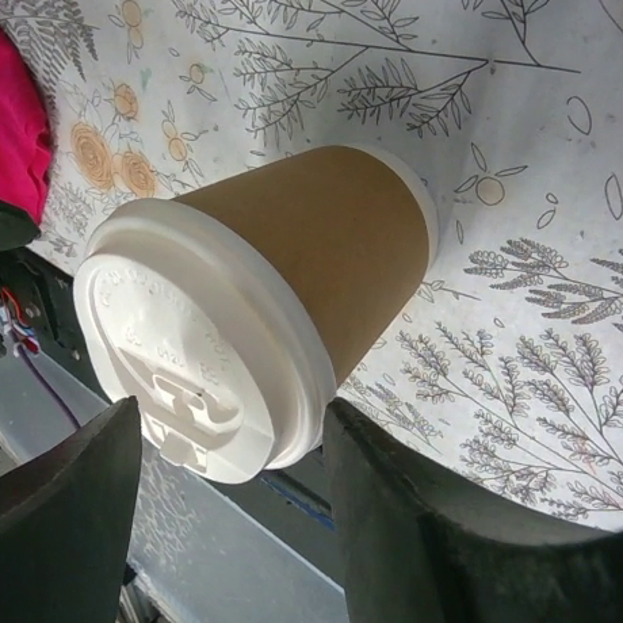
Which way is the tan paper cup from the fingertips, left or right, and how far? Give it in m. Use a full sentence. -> The lateral move that lines the hand up with the tan paper cup is 0.004 m right.
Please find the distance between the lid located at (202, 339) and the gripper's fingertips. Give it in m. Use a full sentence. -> The straight-line distance between the gripper tips and the lid located at (202, 339) is 0.018 m.
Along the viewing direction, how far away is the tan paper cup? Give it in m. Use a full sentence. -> The photo places the tan paper cup at a depth of 0.138 m.
